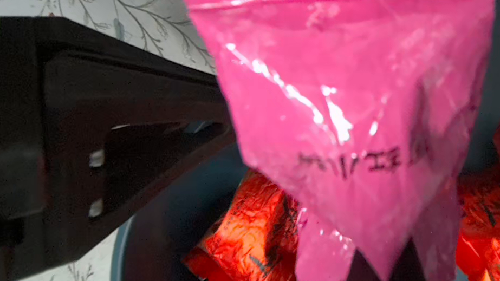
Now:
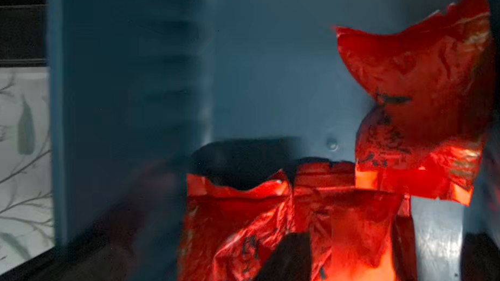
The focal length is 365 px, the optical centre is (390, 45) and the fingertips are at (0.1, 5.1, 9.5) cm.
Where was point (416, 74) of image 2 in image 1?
out of view
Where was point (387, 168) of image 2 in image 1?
[460, 220]
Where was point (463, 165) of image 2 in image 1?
out of view
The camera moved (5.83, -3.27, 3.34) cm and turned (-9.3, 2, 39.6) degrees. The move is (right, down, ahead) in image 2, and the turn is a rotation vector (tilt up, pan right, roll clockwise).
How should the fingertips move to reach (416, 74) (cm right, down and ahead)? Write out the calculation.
Same point in image 1: out of view, so can't triangulate
Estimated depth ≈ 12.0 cm
Right of the camera = (x − centre x) × depth ÷ focal length = (416 − 390) × 12.0 ÷ 365 = 0.9 cm
Down from the camera = (y − centre y) × depth ÷ focal length = (74 − 45) × 12.0 ÷ 365 = 1.0 cm
From the fingertips = (right, down, depth) − fingertips = (0.9, 1.0, 12.0) − (0.1, 5.1, 9.5) = (0.8, -4.1, 2.5) cm
Between the fingers? no
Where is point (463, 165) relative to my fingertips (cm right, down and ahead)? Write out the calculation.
Same point in image 1: out of view, so can't triangulate
Estimated depth ≈ 14.4 cm
Right of the camera ≈ 2.9 cm
Down from the camera ≈ 4.4 cm
From the fingertips = (right, down, depth) − fingertips = (2.9, 4.4, 14.4) − (0.1, 5.1, 9.5) = (2.8, -0.7, 4.9) cm
Between the fingers? no
